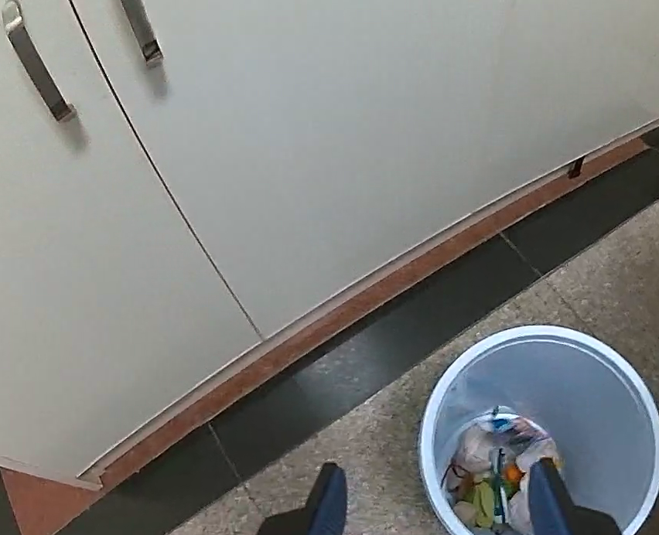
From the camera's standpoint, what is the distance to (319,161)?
0.481 m

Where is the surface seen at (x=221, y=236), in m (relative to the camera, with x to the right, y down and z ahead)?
(-0.112, -0.034, 0.484)

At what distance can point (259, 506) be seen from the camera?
2.081 feet

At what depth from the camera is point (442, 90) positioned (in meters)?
0.487

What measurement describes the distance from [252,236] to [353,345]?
30.6 centimetres

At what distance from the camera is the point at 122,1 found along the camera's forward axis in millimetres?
251

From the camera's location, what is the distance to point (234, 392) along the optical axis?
0.725 meters

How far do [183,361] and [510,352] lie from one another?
40.8 centimetres

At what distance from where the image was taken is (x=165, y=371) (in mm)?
591

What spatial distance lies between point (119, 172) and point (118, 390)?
1.044 feet

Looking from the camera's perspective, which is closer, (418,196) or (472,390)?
(472,390)

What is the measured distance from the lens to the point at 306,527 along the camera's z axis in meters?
0.082

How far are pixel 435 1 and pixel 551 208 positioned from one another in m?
0.572

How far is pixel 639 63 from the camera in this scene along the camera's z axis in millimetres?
619

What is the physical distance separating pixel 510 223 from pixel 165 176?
24.94 inches

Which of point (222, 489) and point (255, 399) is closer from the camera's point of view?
point (222, 489)

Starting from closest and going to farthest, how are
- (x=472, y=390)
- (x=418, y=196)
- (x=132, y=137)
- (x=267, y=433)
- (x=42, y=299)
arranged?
(x=132, y=137), (x=42, y=299), (x=472, y=390), (x=418, y=196), (x=267, y=433)

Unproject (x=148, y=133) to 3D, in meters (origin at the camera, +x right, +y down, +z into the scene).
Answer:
(-0.145, -0.108, 0.348)

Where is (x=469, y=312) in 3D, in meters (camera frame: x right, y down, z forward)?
(0.226, 0.071, 0.743)

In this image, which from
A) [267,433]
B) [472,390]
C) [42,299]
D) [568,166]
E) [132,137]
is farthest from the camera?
[568,166]

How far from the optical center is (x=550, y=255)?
2.549 ft

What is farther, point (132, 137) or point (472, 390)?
point (472, 390)

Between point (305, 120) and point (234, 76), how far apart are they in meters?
0.094
